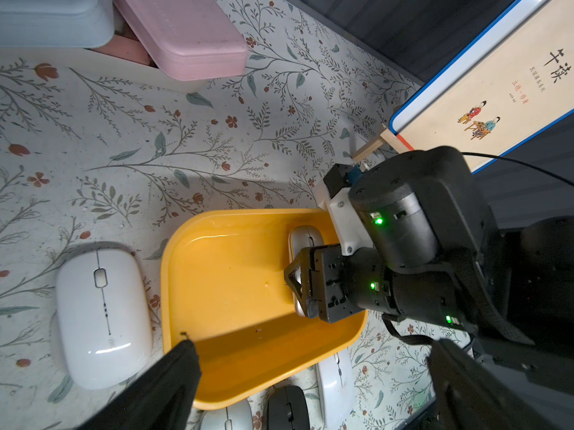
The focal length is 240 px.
Is a 20 cm forward movement of the gripper going to overshoot the black mouse at column 287, row 406 with the fingertips?
A) No
B) Yes
B)
Toward the big white mouse at column 304, row 236, does the black mouse at column 287, row 406 need to move up or down in the image?
A) up
B) down
A)
As pictured, are the gripper fingers to the right or the left of the black mouse at column 287, row 406?
A) left
B) right
B)
Are the robot's fingers to the right of the big white mouse at column 304, row 236?
A) No
B) Yes
B)
